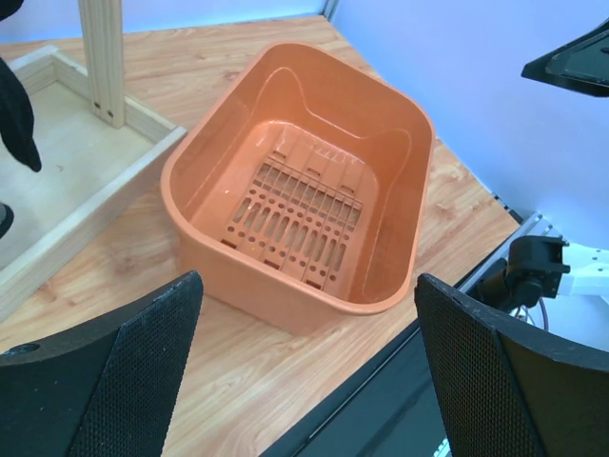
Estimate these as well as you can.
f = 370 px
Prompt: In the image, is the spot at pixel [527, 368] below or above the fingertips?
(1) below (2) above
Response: 1

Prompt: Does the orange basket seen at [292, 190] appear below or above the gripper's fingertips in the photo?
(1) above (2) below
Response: 1

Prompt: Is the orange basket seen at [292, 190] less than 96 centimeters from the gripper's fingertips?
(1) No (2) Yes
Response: 2

